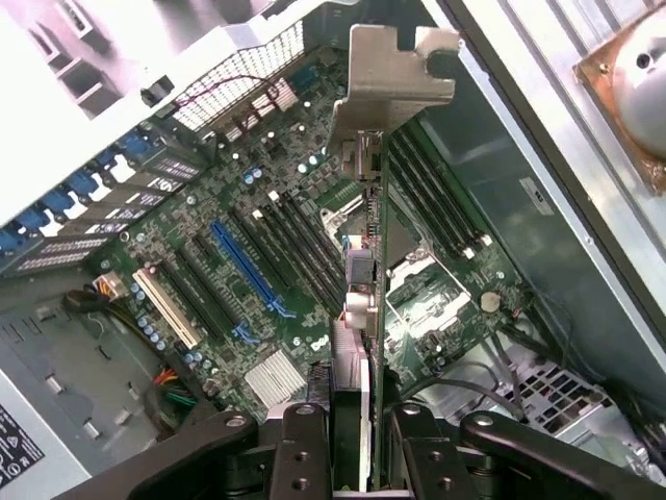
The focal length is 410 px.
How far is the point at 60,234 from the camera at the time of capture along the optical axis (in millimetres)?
285

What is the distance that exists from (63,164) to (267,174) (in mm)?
178

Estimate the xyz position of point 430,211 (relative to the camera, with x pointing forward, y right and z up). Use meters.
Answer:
(0.384, 0.092, 0.040)

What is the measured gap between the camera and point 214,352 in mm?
389

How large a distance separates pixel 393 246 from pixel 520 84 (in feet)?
0.657

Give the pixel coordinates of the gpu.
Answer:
[359, 273]

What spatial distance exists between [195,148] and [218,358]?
7.64 inches

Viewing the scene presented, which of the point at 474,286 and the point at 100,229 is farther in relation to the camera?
the point at 474,286

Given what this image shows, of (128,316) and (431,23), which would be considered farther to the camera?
(128,316)

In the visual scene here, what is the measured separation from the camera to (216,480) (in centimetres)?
9.3

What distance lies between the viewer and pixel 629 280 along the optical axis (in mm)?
241

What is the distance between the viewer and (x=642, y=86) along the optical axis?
0.369 m

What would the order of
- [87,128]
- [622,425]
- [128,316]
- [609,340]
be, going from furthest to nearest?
[128,316] > [622,425] > [609,340] > [87,128]

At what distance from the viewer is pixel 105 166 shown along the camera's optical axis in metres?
0.268

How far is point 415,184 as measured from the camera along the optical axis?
381mm

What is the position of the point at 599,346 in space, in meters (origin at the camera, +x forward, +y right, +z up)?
(0.328, 0.217, -0.074)

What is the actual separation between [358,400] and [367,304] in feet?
0.110

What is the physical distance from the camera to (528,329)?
1.356 feet
